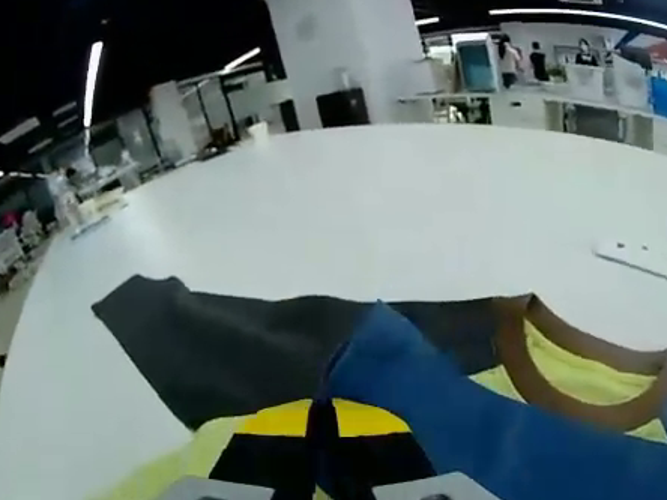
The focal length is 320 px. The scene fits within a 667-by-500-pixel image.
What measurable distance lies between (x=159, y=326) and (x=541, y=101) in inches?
87.91

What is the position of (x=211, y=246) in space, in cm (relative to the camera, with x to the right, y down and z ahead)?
(-16.9, -0.5, 41.9)

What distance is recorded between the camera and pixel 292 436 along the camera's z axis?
81 millimetres

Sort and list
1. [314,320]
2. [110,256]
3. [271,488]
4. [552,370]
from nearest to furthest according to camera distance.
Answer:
1. [271,488]
2. [552,370]
3. [314,320]
4. [110,256]

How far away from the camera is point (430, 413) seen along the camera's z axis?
5.52 inches

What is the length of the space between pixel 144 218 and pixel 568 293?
2.701ft

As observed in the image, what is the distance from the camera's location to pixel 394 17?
243.3 cm

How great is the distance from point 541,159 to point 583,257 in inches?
12.79

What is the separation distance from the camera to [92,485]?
0.12m

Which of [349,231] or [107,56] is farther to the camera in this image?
[107,56]

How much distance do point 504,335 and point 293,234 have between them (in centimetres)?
28.0

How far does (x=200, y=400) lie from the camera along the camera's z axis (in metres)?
0.19

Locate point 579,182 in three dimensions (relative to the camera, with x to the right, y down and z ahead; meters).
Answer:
(0.366, -0.105, 0.362)

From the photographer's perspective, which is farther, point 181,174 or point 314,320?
point 181,174

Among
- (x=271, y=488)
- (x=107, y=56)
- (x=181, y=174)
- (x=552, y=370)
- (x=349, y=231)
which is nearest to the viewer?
(x=271, y=488)

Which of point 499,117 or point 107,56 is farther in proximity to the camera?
point 107,56

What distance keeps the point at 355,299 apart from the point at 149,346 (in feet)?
0.64

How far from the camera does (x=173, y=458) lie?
0.14 meters

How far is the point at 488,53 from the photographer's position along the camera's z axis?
1583mm

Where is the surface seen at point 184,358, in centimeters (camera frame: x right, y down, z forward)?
(-12.0, 8.7, 22.6)

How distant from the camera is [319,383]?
0.18 m

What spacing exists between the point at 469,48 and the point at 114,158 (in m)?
6.12

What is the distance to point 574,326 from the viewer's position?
0.559 ft
